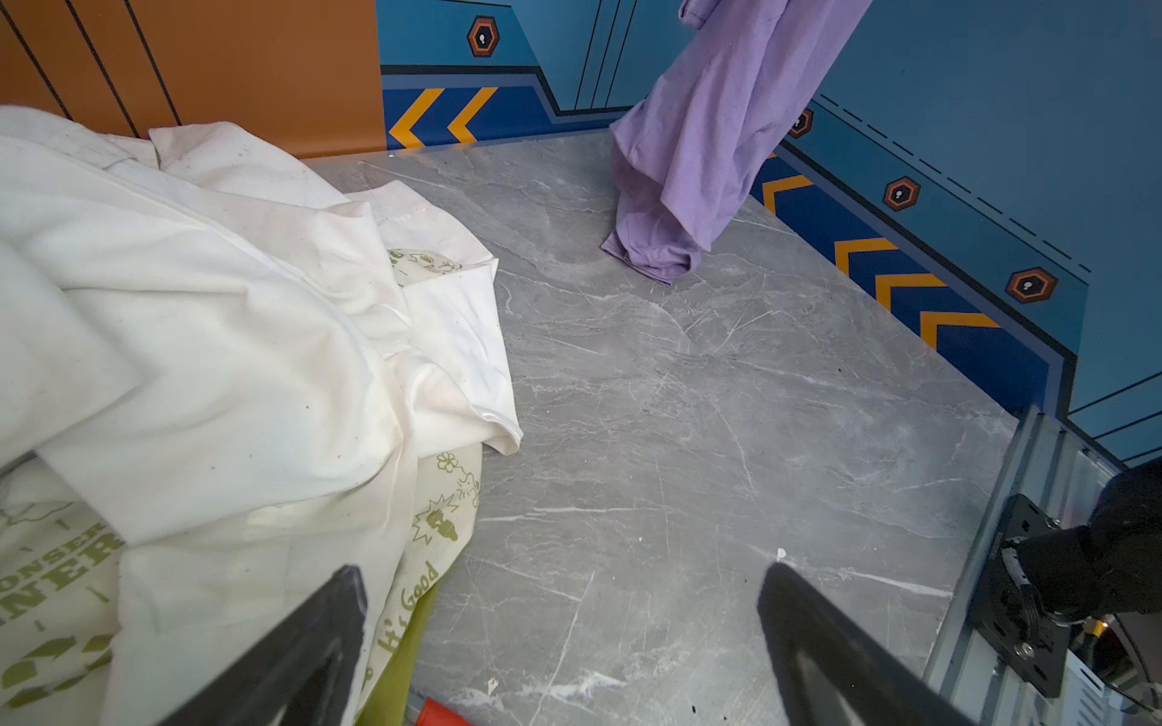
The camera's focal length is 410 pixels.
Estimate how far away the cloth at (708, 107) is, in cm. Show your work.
True size ≈ 14.0 cm
Opposite edges: (660, 77), (773, 147)
Apparent size = sqrt((773 - 660)^2 + (147 - 77)^2) = 133 px
Depth = focal length * true size / apparent size = 410 * 14.0 / 133 = 43.2 cm
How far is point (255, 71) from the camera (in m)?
0.412
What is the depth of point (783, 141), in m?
0.721
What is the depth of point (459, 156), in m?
0.548
